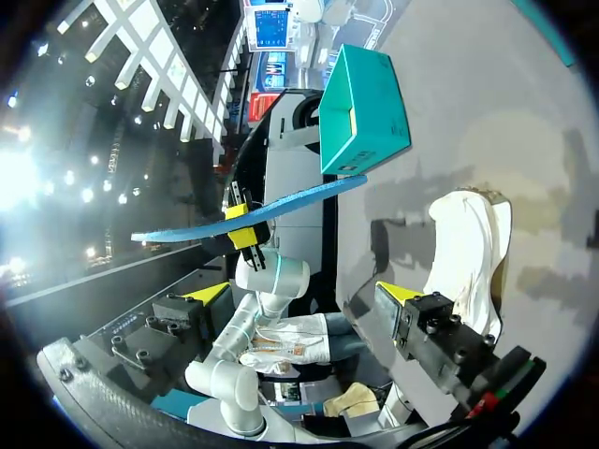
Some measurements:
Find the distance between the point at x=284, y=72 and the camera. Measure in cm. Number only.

534.8

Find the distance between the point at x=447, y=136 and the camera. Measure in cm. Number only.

26.7

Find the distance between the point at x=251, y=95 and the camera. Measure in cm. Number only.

550.4

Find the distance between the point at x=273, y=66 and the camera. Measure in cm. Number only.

529.9

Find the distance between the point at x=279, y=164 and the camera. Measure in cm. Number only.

262.2

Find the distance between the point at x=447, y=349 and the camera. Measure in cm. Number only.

4.2

